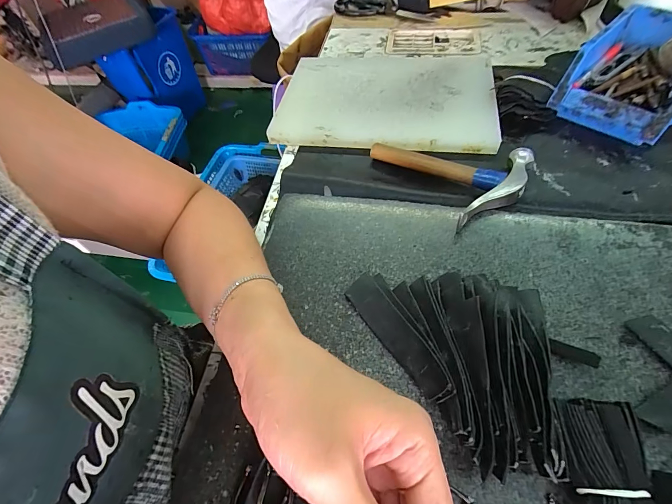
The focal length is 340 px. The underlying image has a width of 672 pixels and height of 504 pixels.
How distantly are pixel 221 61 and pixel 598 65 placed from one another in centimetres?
179.2

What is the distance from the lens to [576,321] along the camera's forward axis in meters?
0.276

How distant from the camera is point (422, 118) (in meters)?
0.430

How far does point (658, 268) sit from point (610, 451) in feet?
0.595

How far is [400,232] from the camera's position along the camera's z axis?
1.118 feet

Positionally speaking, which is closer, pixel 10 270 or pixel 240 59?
pixel 10 270

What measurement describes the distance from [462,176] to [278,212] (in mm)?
205

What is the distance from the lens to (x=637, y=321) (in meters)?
0.267

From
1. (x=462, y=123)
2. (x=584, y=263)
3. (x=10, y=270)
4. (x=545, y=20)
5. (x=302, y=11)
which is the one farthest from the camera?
(x=302, y=11)

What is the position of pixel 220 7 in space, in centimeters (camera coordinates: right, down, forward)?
(-54.7, -115.6, 160.4)

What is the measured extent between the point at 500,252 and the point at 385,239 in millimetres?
107

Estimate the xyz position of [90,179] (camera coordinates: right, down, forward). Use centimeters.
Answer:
(-14.3, -4.2, 19.7)

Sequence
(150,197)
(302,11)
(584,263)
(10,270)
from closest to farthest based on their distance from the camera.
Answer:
(10,270) → (150,197) → (584,263) → (302,11)

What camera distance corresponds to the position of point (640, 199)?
35.0cm

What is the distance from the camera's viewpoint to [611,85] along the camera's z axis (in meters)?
0.408

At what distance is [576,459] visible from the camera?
0.660 ft

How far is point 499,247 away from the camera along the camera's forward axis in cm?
32.0

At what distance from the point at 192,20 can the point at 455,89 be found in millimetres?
1865

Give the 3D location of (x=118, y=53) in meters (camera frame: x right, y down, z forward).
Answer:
(-0.926, -0.847, 1.447)

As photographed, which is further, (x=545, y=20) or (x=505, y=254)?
(x=545, y=20)

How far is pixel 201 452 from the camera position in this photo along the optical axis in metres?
0.248

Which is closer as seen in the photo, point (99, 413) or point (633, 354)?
point (99, 413)

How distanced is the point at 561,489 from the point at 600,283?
167 mm
